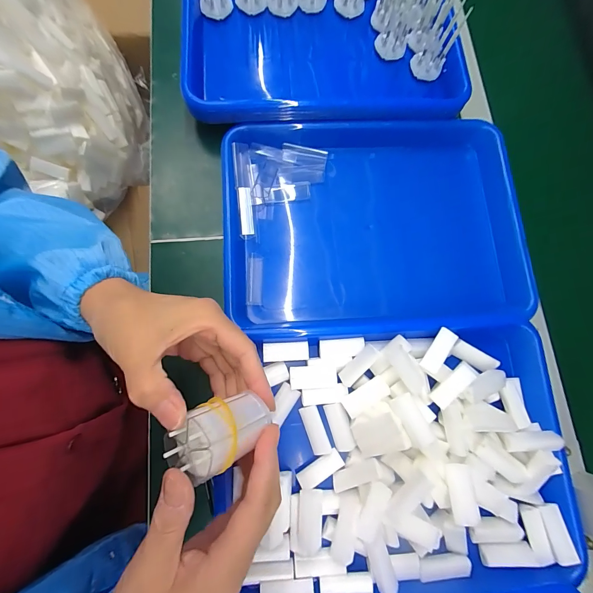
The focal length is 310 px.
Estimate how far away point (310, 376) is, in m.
0.30
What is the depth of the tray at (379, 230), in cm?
35.7
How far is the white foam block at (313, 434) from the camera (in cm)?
30.0
